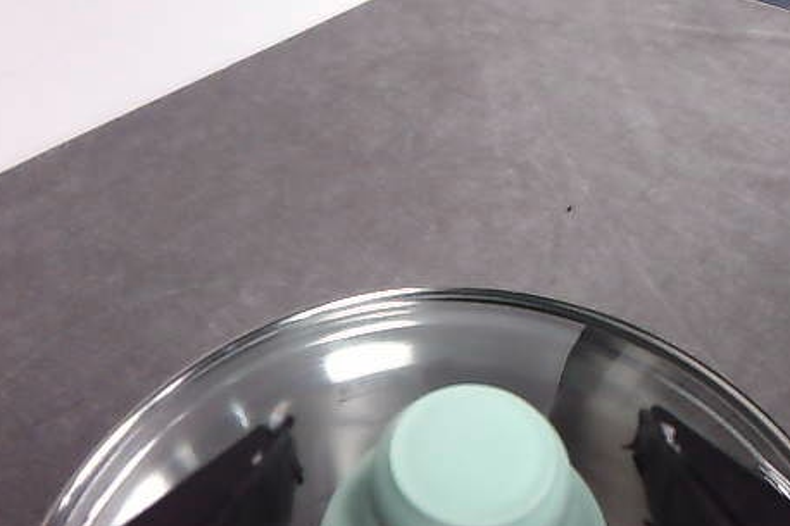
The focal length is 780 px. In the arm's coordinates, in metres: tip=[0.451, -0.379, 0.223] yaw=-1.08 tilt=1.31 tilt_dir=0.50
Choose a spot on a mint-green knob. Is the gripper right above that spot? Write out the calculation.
Mint-green knob: pixel (464, 516)
Where the gripper would land: (476, 435)
Error right in the image ≈ -0.002 m
Error up in the image ≈ -0.014 m
Image right, in the arm's axes = (cos(yaw), sin(yaw)) = (cos(-1.08), sin(-1.08)) = (0.471, -0.882)
Image up, in the arm's axes = (-sin(yaw), cos(yaw)) = (0.882, 0.471)
Move = error right * image right + error up * image up = -0.002 * (0.471, -0.882) + (-0.014) * (0.882, 0.471) = (-0.013, -0.005) m
New position = tip + move = (0.451, -0.379) + (-0.013, -0.005) = (0.438, -0.384) m
Length of the move = sqrt((-0.013)^2 + (-0.005)^2) = 0.014 m
Lined up (within 0.02 m)? 0.014 < 0.02, so yes
